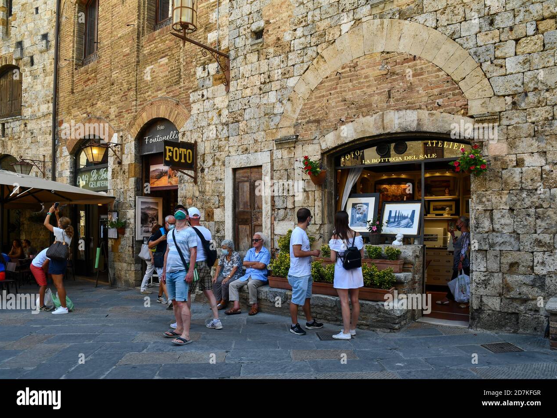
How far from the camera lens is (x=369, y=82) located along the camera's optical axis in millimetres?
7163

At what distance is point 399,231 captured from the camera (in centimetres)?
710

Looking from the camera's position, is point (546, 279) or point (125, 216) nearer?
point (546, 279)

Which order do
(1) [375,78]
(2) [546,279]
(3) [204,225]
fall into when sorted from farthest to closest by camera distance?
(3) [204,225]
(1) [375,78]
(2) [546,279]

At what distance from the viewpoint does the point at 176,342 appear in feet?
17.7

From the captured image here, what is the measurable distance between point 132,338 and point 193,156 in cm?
472

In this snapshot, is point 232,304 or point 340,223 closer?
point 340,223

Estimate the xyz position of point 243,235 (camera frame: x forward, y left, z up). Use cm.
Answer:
(891, 72, -54)

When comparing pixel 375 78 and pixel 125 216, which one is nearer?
pixel 375 78

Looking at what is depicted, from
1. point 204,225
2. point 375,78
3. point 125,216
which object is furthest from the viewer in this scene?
point 125,216

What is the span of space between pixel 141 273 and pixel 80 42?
7.81m

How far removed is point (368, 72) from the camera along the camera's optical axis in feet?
23.5

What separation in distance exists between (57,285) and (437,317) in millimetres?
6369

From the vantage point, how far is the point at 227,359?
4.88 m

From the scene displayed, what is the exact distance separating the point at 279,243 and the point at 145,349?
11.0 feet

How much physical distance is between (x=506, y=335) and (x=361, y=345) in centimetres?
203

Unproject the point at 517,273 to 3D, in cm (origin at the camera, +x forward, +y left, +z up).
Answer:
(577, -323, -86)

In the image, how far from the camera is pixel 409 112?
22.0 feet

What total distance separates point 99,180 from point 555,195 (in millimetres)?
11261

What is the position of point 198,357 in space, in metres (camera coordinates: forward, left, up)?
(4.94, 0.92, -1.71)

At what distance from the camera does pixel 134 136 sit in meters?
11.1

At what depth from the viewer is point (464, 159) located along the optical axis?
5917 mm

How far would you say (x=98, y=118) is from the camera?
40.4 ft
